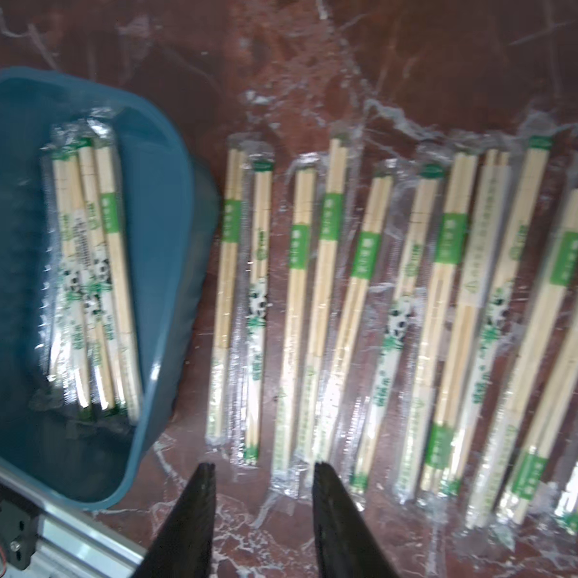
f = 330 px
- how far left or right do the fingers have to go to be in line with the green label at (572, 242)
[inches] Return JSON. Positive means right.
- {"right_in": 6.4}
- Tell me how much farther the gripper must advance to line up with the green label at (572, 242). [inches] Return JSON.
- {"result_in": 4.1}
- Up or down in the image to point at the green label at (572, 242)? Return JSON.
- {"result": "up"}
